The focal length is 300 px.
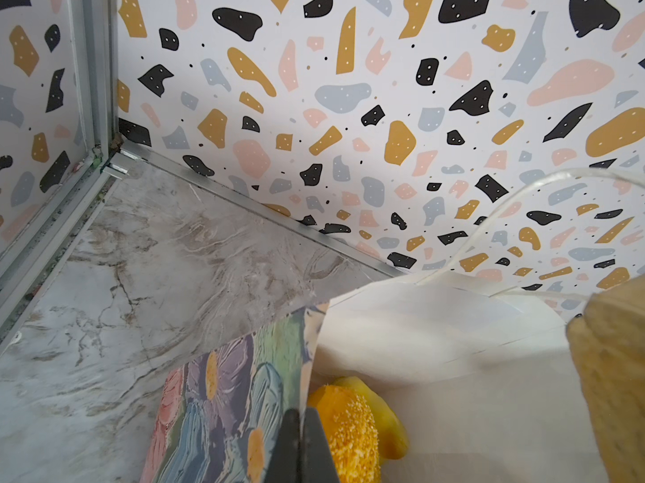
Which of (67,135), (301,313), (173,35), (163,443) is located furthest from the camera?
(67,135)

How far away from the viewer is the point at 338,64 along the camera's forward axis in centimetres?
34.3

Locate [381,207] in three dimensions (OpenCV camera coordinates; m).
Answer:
(0.093, -0.051, 0.497)

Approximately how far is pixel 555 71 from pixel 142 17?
44.1cm

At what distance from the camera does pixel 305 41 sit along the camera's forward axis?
0.327m

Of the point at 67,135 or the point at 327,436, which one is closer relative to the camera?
the point at 327,436

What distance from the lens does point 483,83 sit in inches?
13.94

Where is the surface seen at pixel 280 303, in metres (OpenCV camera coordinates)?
(-0.060, 0.081, 0.410)

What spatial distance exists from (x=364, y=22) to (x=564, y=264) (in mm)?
524

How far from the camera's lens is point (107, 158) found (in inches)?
15.65

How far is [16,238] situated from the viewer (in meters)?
0.317

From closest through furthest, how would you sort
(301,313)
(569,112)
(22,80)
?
(301,313) < (22,80) < (569,112)

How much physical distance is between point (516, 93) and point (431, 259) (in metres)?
0.295

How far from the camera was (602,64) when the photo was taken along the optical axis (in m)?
0.338

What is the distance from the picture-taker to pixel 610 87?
353 millimetres

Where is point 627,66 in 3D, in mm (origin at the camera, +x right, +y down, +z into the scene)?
(308, -166, 338)

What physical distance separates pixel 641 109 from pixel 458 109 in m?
0.192

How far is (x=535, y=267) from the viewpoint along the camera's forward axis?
580mm

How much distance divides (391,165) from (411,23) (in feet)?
0.532

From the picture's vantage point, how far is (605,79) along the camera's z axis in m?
0.347

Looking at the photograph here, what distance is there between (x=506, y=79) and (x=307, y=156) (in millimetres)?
242

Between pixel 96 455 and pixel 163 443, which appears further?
pixel 96 455

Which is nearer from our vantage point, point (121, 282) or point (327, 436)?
point (327, 436)
